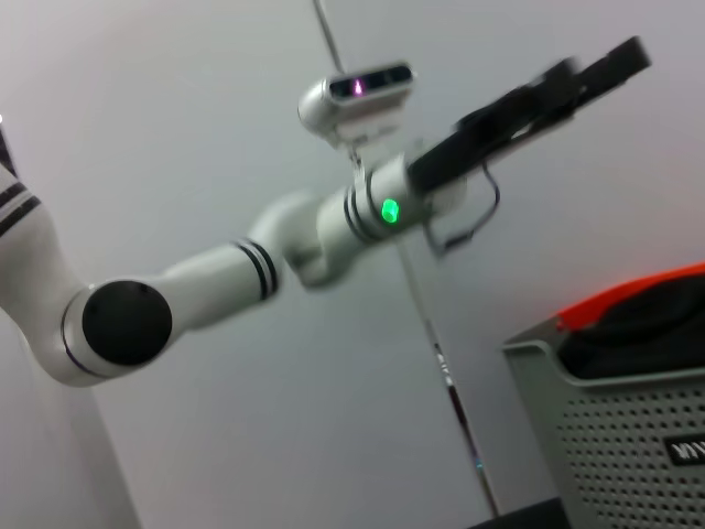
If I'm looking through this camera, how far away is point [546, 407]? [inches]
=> 23.6
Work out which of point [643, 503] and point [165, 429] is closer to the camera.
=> point [643, 503]
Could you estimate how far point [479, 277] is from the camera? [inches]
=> 28.9
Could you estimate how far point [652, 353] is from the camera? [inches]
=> 20.2
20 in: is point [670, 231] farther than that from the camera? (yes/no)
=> yes
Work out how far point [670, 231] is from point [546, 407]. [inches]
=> 10.8
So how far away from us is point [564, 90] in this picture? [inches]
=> 17.5
